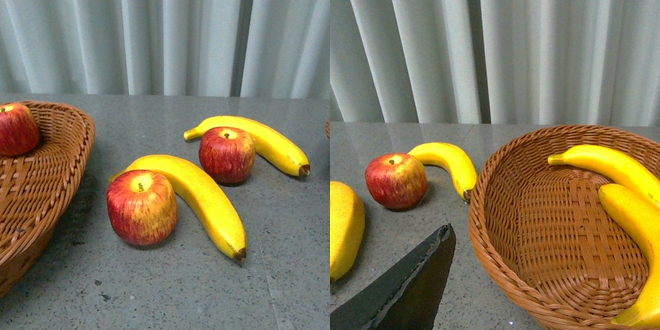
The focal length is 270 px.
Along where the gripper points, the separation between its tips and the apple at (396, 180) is 204 mm.
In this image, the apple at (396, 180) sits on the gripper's left.
